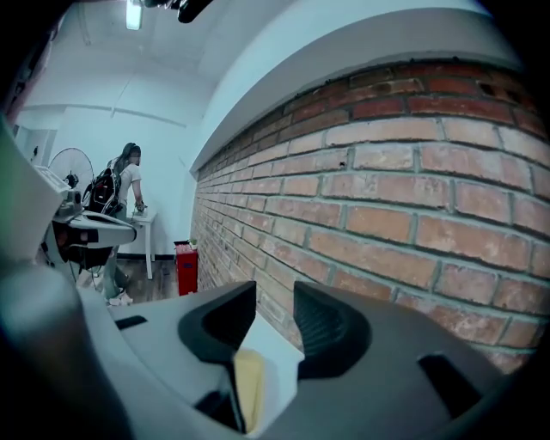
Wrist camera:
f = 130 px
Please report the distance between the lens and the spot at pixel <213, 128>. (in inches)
23.1
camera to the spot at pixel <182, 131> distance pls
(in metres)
1.463
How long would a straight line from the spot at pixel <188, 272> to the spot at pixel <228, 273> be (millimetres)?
875
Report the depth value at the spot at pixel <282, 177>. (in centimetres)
35.8
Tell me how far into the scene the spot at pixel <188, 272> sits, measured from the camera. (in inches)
43.0
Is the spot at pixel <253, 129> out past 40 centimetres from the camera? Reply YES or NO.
YES.
